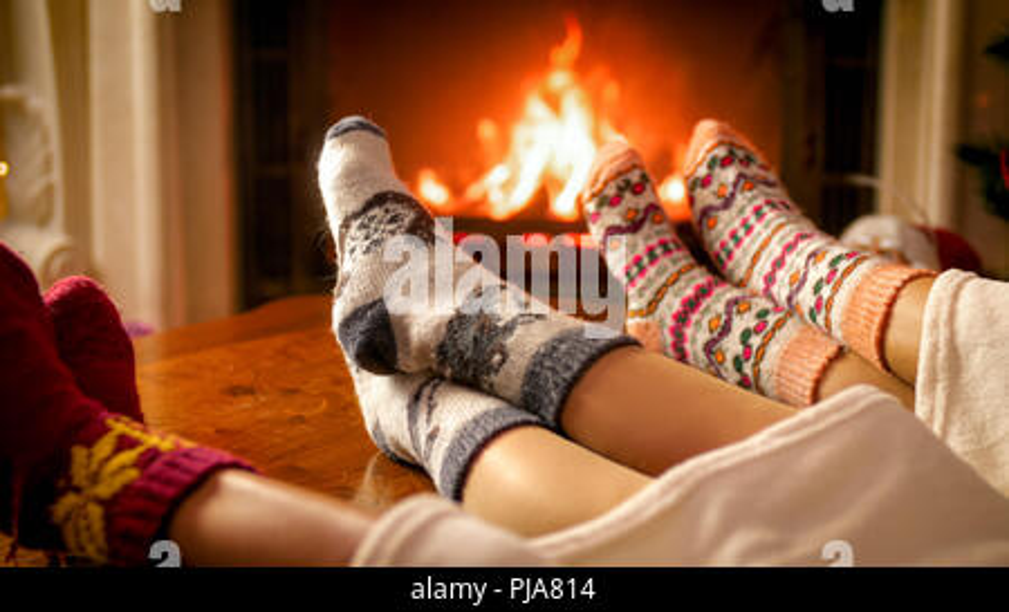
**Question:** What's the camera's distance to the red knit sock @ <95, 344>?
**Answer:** 98.6 cm.

